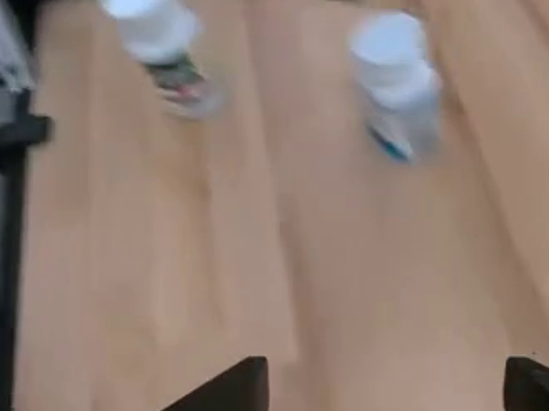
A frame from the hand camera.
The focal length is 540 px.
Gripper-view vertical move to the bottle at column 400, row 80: up
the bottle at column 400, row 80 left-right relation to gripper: right
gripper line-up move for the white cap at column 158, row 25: left: 13cm / up: 9cm
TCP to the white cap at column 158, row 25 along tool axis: 28cm
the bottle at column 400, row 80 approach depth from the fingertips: 22cm
